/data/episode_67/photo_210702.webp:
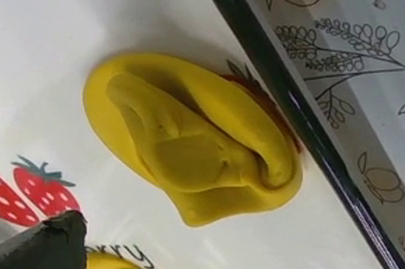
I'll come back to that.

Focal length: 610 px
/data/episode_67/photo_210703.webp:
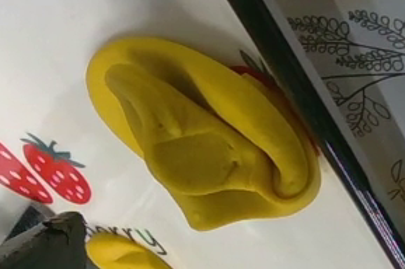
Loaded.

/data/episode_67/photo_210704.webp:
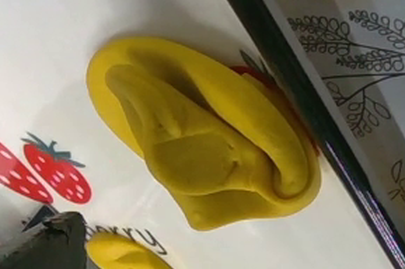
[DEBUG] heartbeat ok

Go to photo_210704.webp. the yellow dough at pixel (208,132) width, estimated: 32 mm.
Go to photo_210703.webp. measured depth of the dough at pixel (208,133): 135 mm.
